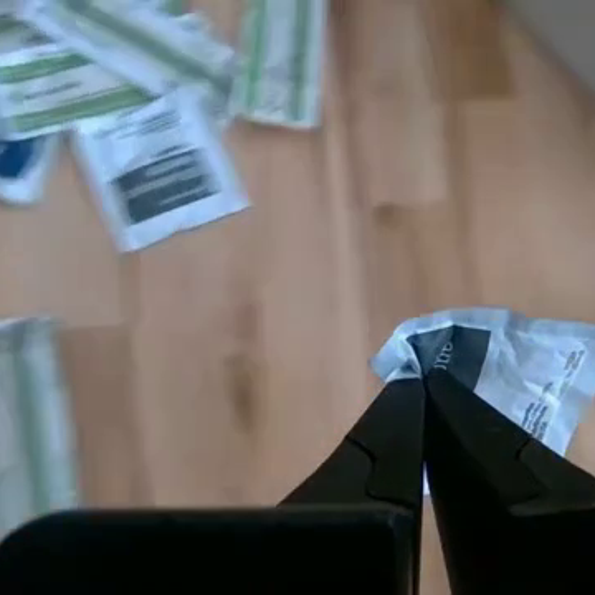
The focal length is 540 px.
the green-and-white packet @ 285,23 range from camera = 239 millimetres
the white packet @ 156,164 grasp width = 53 millimetres
